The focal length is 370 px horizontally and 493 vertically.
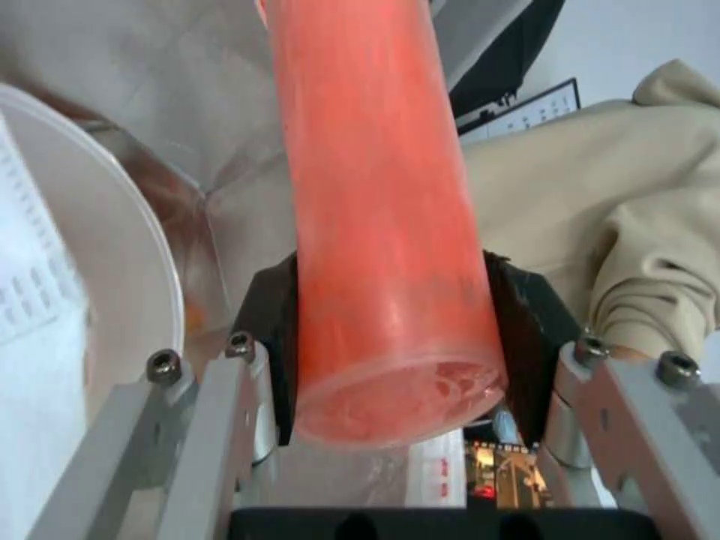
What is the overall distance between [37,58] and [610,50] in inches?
92.73

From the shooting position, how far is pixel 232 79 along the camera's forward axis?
0.971 feet

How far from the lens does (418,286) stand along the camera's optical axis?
0.326ft

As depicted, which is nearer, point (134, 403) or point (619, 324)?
point (134, 403)

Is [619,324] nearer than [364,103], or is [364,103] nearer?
[364,103]

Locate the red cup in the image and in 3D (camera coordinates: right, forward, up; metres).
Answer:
[382, 217], at (0.006, 0.104, 0.010)

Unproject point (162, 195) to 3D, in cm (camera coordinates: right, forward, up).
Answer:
(-18.8, 34.7, 5.1)

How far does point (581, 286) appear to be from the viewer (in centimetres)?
61.8

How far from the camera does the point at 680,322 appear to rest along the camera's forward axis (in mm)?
483

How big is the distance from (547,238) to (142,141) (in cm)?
61.3

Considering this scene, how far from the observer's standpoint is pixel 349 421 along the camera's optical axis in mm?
118

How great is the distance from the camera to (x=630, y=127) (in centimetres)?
61.9

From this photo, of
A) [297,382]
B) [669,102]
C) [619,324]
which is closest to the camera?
[297,382]

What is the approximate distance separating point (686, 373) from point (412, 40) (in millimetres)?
104

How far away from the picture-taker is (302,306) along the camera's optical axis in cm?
11.1

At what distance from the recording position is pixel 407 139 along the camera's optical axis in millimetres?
113

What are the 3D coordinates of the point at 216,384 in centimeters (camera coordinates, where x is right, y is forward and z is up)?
(-2.9, 7.4, -1.8)
